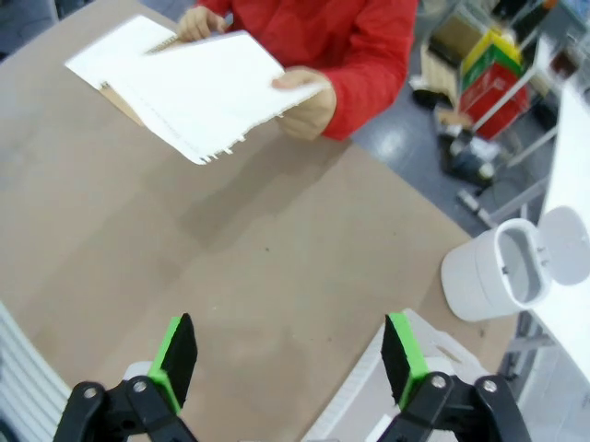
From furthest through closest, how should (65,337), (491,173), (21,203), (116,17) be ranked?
1. (491,173)
2. (116,17)
3. (21,203)
4. (65,337)

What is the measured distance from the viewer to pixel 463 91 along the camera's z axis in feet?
6.812

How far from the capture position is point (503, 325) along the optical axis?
513 millimetres

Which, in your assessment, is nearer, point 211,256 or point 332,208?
point 211,256

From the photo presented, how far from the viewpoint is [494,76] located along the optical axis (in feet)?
5.666

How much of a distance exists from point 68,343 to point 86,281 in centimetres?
9.3

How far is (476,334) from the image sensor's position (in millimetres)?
495

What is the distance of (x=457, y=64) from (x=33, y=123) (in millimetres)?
2789

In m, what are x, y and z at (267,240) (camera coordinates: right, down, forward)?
(-0.040, 0.016, 0.477)

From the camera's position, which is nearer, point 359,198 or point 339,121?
point 339,121

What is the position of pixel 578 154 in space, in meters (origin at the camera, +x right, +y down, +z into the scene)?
(0.945, -0.251, 0.805)

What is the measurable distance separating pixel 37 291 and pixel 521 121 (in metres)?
3.130

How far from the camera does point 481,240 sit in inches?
17.07

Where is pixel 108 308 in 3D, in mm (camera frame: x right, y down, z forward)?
(-252, 107, 393)

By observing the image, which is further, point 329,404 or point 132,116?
point 132,116

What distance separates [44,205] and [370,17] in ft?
2.072

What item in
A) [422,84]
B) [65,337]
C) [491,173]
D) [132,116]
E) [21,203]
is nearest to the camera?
[65,337]

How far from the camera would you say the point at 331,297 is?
0.467 meters

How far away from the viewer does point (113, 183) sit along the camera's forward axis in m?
0.453

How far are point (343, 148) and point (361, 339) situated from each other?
318 millimetres

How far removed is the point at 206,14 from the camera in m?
0.540

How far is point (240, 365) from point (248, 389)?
3.5 cm

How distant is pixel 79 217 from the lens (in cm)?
42.4
